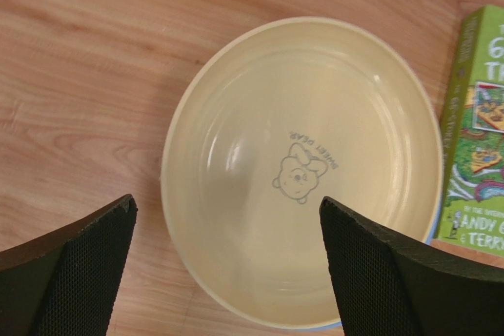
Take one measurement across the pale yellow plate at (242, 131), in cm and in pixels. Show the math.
Real size ≈ 19.8 cm
Opposite edges: (190, 274), (406, 63)
Size in the image = √((406 - 190)² + (274 - 63)²) = 302 px
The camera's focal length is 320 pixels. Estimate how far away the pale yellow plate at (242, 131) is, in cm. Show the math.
Depth = focal length × real size / size in the image = 320 × 19.8 / 302 = 21.0 cm
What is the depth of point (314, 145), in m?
0.24
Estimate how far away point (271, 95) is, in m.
0.22
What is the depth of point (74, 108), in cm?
23.0
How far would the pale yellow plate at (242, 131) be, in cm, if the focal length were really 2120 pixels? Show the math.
Depth = focal length × real size / size in the image = 2120 × 19.8 / 302 = 139.0 cm
